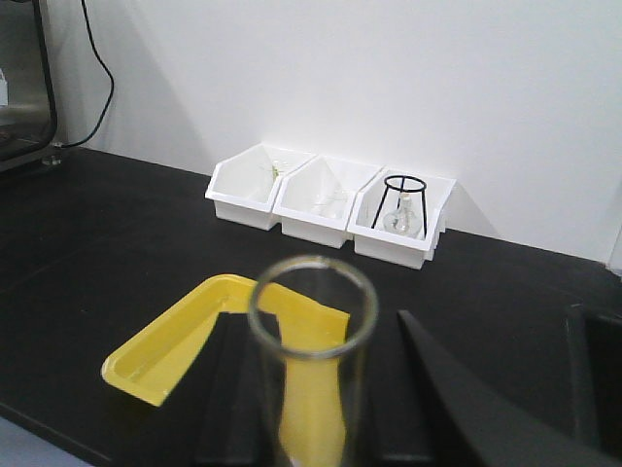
> Range to point <331, 41> in meters? Just the number.
1.023
> For this image, determine the depth of point <29, 434>. Answer in meters. Just the number.
0.543
> At what distance from the camera does point <609, 53> appear in meters? Just the number.
0.840
> Who is nearer to the camera, point <57, 86> or point <437, 46>?
point <437, 46>
